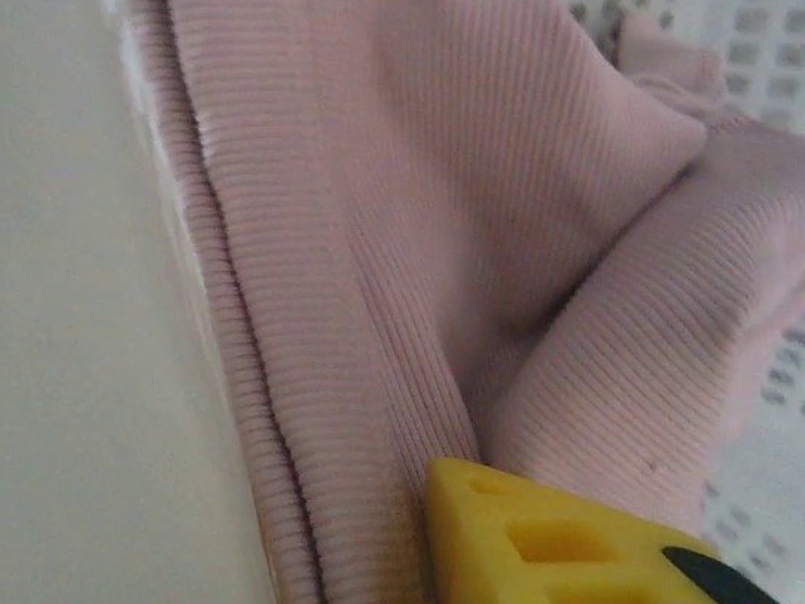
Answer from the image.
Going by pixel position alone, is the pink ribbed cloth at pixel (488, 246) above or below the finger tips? above
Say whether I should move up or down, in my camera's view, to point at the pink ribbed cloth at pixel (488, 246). up
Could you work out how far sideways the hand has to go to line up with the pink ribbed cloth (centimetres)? 3.6 right
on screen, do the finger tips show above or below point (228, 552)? above
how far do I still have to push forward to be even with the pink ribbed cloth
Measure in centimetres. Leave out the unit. 5.5
